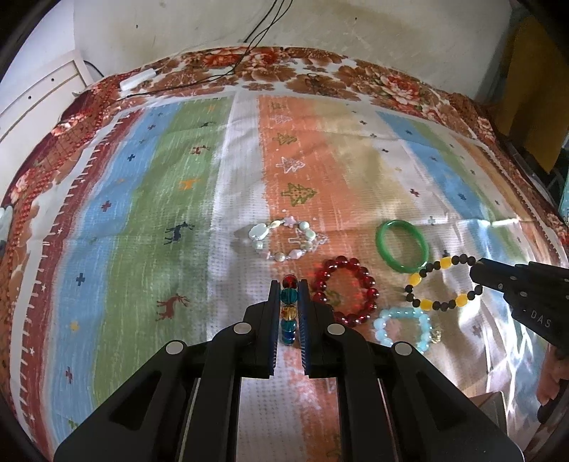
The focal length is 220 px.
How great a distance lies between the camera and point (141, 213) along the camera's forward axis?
0.741 feet

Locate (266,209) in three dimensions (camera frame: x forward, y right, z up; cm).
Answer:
(25.2, -2.5, 3.0)

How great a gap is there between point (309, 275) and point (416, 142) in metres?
0.444

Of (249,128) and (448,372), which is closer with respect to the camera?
(448,372)

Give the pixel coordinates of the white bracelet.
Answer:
[281, 240]

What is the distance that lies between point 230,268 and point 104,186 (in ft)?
0.848

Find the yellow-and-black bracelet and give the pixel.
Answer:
(439, 283)

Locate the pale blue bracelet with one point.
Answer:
[404,329]

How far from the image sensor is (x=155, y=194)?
245 mm

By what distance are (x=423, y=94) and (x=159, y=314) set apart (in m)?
1.036

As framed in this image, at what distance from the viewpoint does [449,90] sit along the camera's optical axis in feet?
2.334

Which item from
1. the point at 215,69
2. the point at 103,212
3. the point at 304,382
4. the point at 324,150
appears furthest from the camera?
the point at 215,69

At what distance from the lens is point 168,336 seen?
15.4 centimetres

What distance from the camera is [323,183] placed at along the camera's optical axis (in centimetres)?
28.9

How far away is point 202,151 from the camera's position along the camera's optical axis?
30.4 cm

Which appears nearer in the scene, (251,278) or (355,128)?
(251,278)

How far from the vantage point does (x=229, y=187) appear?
0.265 m

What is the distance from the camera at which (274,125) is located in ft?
1.205

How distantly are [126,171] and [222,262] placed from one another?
0.794ft

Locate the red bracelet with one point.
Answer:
(346, 290)

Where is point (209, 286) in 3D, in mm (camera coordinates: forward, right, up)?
(188, -72, -47)
